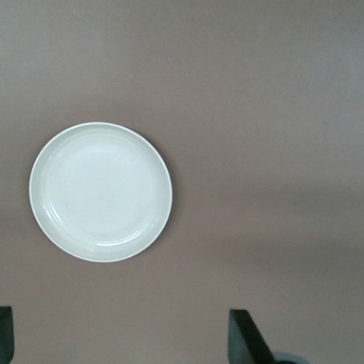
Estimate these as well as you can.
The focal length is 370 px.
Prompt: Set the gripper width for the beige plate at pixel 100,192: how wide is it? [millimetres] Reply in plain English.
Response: The physical width of the beige plate at pixel 100,192 comes out to 201 millimetres.

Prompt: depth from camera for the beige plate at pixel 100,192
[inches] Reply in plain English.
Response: The camera is separated from the beige plate at pixel 100,192 by 20.7 inches.

